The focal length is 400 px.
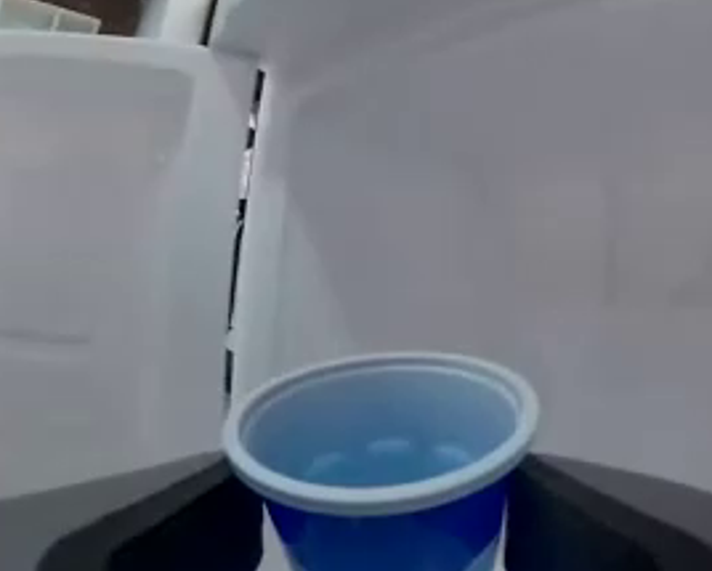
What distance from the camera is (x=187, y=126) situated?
7.54 inches

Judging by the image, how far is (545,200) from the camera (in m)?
0.251

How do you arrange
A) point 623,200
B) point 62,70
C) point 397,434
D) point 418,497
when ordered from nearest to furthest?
point 418,497
point 397,434
point 62,70
point 623,200

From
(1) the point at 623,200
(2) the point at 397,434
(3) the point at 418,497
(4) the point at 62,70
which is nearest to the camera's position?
(3) the point at 418,497

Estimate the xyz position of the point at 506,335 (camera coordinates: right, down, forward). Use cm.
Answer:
(10.7, 3.7, 27.4)

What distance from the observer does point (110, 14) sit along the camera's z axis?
241.0cm

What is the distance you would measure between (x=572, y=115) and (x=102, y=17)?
3.525 metres

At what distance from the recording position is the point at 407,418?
106 millimetres

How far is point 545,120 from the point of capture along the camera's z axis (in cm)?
24.1

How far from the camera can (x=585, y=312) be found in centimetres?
24.0

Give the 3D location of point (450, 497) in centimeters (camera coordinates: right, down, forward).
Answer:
(1.6, 3.8, 6.7)

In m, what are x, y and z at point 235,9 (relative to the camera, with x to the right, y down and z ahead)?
(-0.056, -0.121, 0.151)

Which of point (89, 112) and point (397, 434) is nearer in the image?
point (397, 434)

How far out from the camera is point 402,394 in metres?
0.105

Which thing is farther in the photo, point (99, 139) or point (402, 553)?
point (99, 139)

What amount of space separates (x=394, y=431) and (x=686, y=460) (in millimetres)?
224

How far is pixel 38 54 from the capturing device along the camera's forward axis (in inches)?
6.18

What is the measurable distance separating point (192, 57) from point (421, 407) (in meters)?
0.195

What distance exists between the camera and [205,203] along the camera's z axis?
7.85 inches

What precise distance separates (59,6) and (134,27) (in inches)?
23.02

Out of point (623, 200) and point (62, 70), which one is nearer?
point (62, 70)

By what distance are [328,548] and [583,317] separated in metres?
0.232

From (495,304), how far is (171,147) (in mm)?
230
